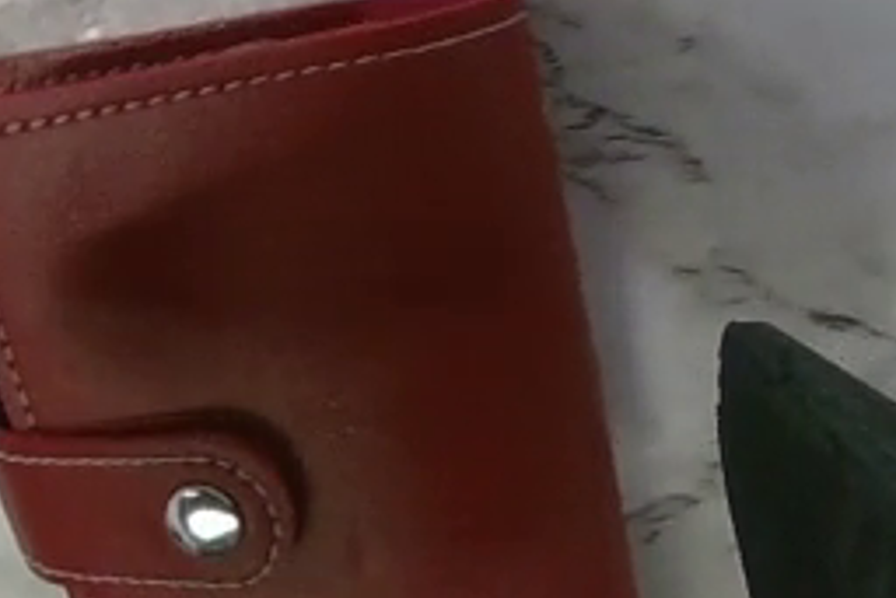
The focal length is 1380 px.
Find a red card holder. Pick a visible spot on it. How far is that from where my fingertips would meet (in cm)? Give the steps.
Where the fingertips would meet: at (349, 354), depth: about 14.9 cm
Red card holder: at (264, 250), depth: about 15.8 cm
Forward = object depth - fingertip depth = 15.8 - 14.9 = 0.9 cm
Right of the fingertips: about -1.0 cm
Down from the fingertips: about -1.1 cm
Straight-line distance = sqrt(forward^2 + right^2 + down^2) = sqrt(0.9^2 + (-1.0)^2 + (-1.1)^2) = 1.7 cm
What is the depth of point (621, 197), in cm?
17.1
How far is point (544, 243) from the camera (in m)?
0.160
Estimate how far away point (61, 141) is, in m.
0.159
